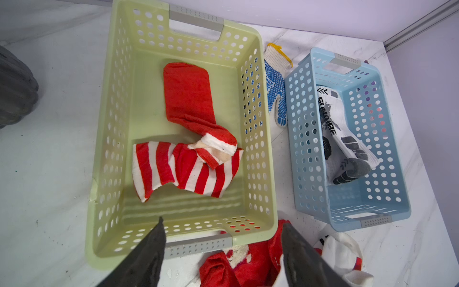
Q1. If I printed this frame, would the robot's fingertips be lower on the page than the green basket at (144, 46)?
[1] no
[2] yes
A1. [2]

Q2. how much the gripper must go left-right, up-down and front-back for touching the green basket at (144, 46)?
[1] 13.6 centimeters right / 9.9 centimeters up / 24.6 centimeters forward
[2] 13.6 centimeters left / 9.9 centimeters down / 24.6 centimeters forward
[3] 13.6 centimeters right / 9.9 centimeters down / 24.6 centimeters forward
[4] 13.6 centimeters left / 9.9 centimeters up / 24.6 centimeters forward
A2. [4]

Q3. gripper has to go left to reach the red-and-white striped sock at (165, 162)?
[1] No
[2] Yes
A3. [2]

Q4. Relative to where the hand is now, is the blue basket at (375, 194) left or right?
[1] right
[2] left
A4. [1]

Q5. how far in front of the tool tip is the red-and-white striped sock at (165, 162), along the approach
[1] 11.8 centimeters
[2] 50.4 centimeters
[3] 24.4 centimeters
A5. [1]

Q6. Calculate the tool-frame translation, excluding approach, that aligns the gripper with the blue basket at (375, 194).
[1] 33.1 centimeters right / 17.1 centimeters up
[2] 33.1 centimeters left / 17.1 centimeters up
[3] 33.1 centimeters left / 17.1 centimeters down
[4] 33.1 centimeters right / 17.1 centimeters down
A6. [4]

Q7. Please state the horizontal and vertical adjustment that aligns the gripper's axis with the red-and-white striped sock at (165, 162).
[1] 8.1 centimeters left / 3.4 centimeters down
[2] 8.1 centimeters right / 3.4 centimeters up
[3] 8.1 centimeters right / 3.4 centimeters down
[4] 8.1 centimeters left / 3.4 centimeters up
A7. [1]

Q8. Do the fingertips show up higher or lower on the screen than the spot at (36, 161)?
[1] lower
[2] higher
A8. [1]

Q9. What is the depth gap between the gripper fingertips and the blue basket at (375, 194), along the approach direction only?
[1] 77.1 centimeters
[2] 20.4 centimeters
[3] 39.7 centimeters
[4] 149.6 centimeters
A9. [2]

